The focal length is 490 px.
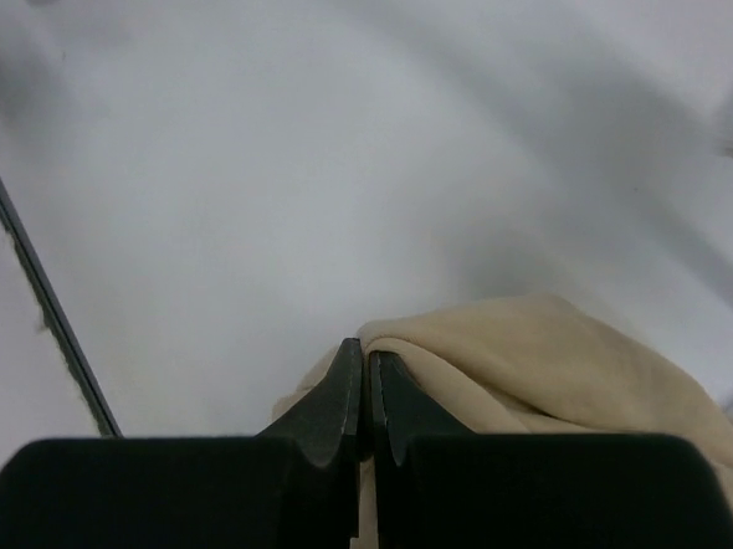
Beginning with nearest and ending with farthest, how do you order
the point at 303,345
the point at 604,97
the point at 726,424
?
the point at 726,424
the point at 303,345
the point at 604,97

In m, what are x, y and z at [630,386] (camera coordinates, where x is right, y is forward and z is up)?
(0.149, 0.270, -0.063)

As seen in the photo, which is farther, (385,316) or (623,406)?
(385,316)

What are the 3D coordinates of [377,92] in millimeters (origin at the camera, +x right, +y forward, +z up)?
(9, 411, 152)

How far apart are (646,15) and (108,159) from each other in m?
0.47

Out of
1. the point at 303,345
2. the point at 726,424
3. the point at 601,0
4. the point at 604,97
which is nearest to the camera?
the point at 726,424

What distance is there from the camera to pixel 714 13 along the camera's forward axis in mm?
396

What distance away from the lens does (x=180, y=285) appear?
364mm

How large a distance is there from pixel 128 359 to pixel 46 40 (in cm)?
35.9

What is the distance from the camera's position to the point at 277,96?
42.4 centimetres

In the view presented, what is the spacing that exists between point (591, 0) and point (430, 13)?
5.48 inches

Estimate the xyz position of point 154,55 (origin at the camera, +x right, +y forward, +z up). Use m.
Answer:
(-0.200, 0.464, 0.207)

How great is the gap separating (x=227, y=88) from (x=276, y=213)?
14.1 cm

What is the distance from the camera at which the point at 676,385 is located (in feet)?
0.89

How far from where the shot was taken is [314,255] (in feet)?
1.18

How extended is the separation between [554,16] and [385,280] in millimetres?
280

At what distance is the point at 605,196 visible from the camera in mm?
345

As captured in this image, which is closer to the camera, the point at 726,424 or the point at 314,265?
the point at 726,424

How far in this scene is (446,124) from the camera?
0.39m

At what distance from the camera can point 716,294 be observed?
1.013 ft

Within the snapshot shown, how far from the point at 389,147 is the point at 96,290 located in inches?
9.86

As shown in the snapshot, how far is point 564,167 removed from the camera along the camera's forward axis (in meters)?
0.36

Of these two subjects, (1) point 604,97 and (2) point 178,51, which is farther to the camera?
(2) point 178,51
